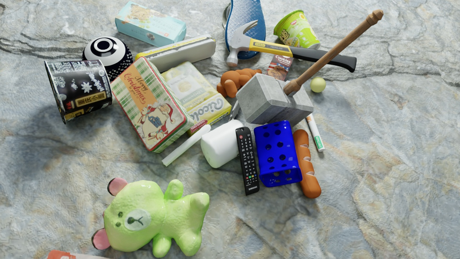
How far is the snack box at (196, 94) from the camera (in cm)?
79.1
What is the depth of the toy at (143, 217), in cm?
62.5
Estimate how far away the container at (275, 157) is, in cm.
71.3
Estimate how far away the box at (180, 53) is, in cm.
83.3
